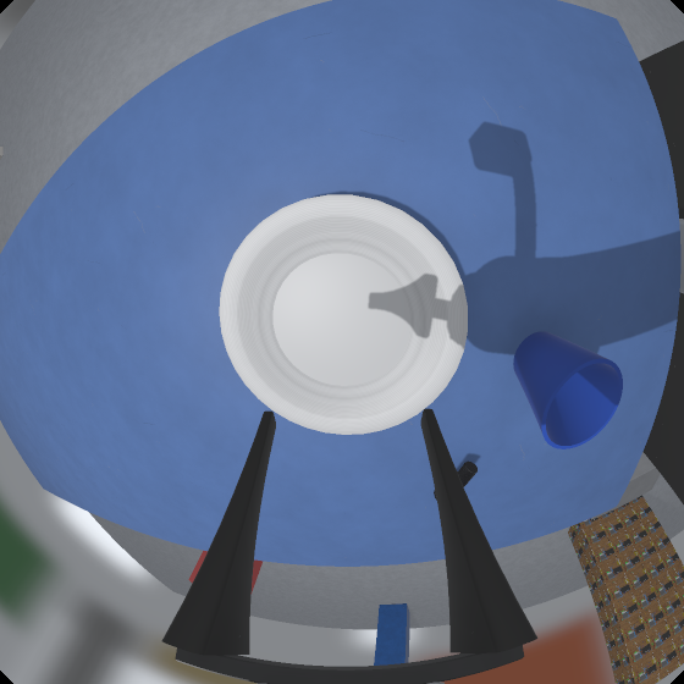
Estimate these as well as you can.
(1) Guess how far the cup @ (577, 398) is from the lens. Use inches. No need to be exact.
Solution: 7 in.
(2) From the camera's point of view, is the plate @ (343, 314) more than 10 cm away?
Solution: Yes.
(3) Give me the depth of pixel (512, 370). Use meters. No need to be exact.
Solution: 0.22 m.
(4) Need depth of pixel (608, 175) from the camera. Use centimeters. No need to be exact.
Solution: 15 cm.
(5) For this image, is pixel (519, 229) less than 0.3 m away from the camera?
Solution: Yes.
